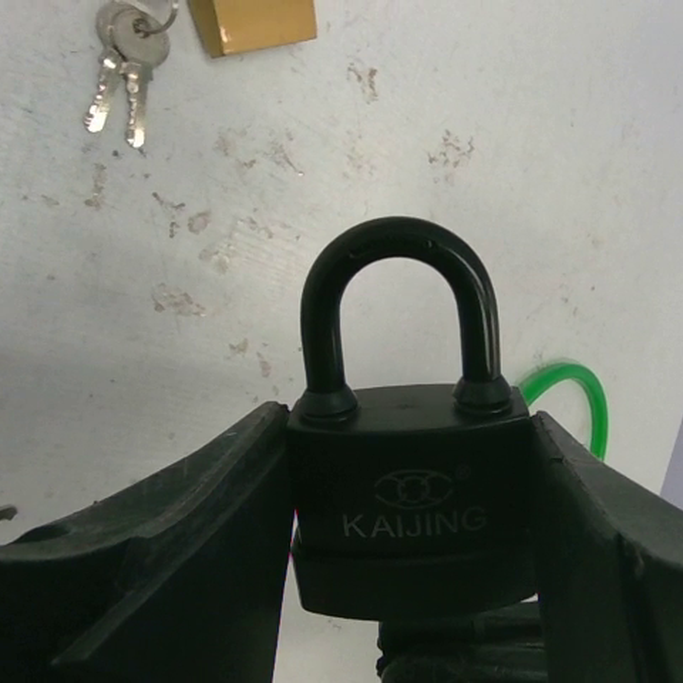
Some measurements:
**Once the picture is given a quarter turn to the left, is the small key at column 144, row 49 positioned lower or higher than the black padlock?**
lower

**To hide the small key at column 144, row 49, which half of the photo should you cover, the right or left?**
left

